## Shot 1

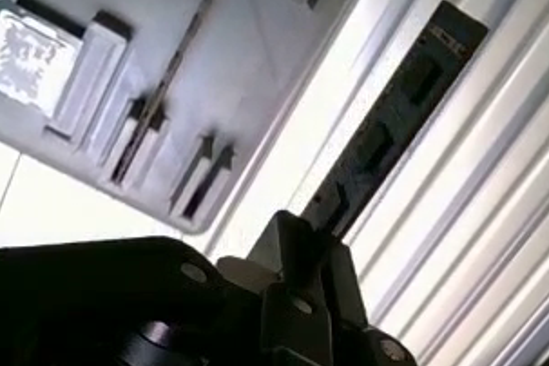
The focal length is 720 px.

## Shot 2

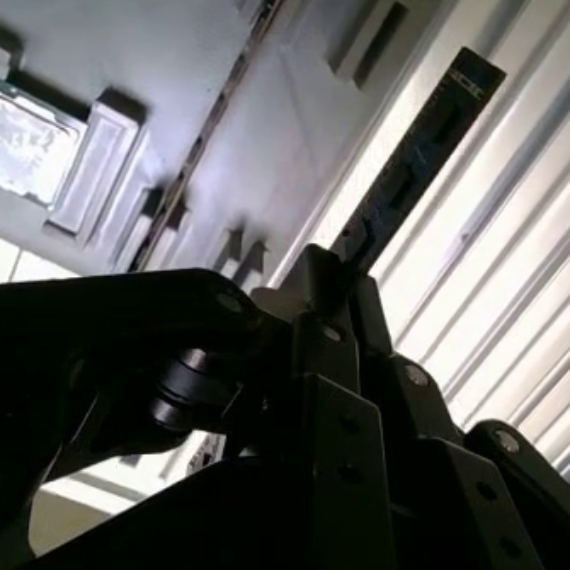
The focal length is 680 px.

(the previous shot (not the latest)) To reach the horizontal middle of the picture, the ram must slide left.
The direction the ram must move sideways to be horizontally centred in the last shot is left.
